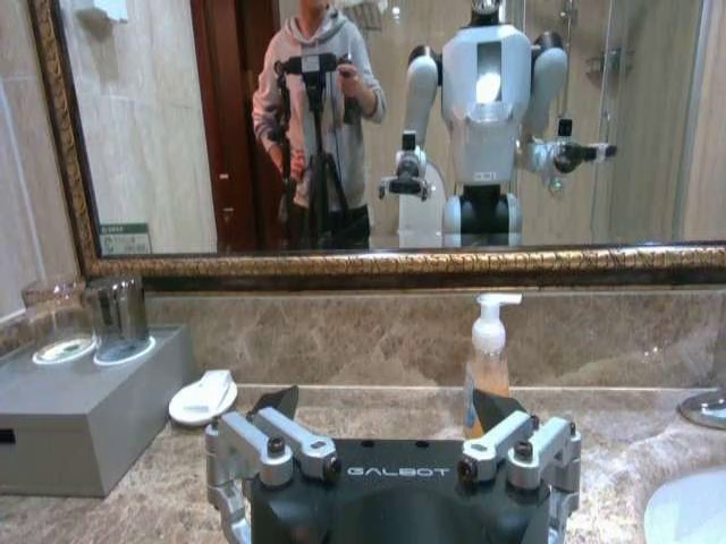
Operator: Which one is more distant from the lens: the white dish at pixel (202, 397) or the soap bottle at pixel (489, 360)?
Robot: The white dish
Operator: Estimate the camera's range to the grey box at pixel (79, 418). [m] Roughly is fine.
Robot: 0.38 meters
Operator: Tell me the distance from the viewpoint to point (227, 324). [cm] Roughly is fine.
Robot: 54 centimeters
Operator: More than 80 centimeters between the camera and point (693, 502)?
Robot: No
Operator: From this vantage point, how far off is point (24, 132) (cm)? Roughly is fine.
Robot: 54 centimeters
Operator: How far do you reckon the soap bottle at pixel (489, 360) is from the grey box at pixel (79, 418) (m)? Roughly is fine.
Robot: 0.44 meters
